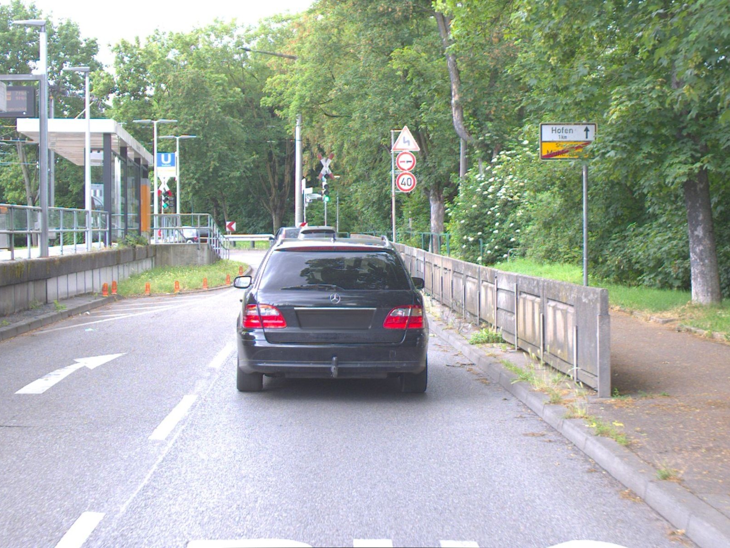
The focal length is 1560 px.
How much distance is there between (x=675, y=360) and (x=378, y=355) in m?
4.51

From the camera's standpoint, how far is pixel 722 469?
31.4 ft

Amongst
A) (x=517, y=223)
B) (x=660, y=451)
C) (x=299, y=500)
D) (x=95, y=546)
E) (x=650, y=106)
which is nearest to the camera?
(x=95, y=546)

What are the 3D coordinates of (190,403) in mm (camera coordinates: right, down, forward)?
(-1573, 1153, 14082)

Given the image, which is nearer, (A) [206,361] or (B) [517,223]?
(A) [206,361]

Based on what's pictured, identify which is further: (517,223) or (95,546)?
(517,223)

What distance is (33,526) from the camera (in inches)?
321

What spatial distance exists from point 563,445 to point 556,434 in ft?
2.09

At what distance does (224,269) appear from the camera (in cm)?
4651

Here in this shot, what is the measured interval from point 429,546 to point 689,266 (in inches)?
739

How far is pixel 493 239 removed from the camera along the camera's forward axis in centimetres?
4631

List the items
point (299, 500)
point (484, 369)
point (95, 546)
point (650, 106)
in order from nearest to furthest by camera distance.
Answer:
point (95, 546) → point (299, 500) → point (484, 369) → point (650, 106)

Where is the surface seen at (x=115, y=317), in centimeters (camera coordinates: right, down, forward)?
(-429, 74, 2682)

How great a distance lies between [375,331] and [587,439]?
2.62 meters

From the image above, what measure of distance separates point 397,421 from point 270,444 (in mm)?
1732

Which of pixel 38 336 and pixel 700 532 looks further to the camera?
pixel 38 336

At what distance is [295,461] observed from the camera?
34.6 ft

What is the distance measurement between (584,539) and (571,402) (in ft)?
16.3

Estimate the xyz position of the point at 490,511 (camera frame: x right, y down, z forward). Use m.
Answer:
(0.71, 1.34, 8.88)

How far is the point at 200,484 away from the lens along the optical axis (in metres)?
9.62

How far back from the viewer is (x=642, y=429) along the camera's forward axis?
11464 millimetres

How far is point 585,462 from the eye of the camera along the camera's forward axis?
1076 cm

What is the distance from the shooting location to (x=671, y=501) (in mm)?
8696
